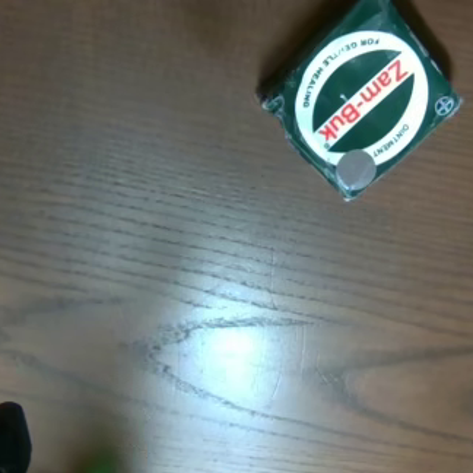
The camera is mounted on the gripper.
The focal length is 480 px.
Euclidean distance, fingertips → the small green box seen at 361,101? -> 15.1 cm
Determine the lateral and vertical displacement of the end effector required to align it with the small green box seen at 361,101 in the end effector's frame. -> right by 4.5 cm and up by 4.6 cm
